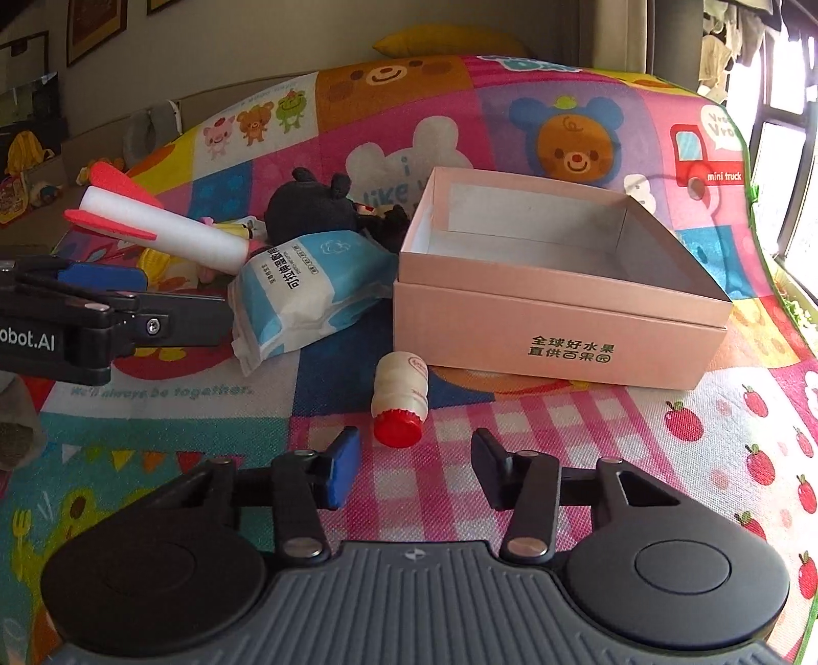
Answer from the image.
Query: Passing an item from the spot of the black plush toy at (312, 205) to the spot of the yellow toy at (154, 264), which image direction does it move: left or right?
Result: Left
Query: Which way would a fan aimed from the yellow toy at (154, 264) at the blue-and-white packet at (307, 292) push the air, right or left as seen by the camera?
Result: Right
Query: Does `assert z(the yellow toy at (154, 264)) >= z(the red cap at (399, 429))` pass, with z the distance along the camera's optical axis?
Result: Yes
Query: Making a collage where they overlap and the real depth order is kept, which of the black plush toy at (312, 205) or the red cap at (399, 429) goes behind?
Result: The black plush toy
